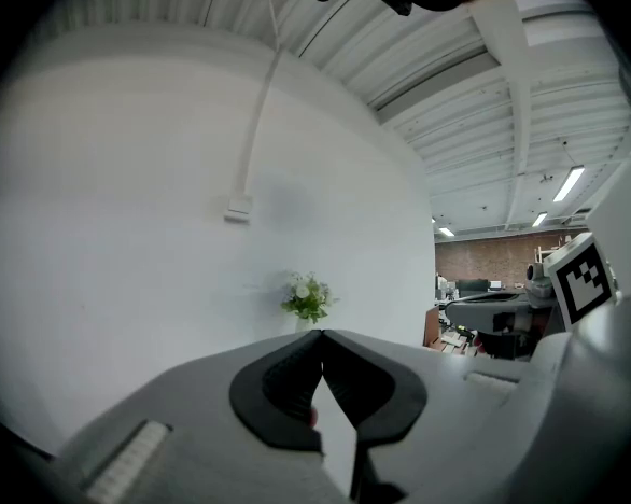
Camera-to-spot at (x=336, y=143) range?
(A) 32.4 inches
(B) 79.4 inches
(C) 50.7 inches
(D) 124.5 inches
A
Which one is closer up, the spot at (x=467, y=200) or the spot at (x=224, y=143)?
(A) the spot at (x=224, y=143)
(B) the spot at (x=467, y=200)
A
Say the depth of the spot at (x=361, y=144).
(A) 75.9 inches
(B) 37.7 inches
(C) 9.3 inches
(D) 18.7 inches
B
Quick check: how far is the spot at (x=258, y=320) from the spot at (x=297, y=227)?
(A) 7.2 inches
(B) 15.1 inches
B
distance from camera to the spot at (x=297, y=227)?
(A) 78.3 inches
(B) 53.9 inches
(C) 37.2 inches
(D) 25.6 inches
D
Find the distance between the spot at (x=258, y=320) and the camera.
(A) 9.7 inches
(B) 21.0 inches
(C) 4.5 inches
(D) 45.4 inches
B
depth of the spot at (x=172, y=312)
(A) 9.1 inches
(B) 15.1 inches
B
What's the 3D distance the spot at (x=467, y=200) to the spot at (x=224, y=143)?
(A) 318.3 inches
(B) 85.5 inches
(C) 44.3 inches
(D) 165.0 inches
D
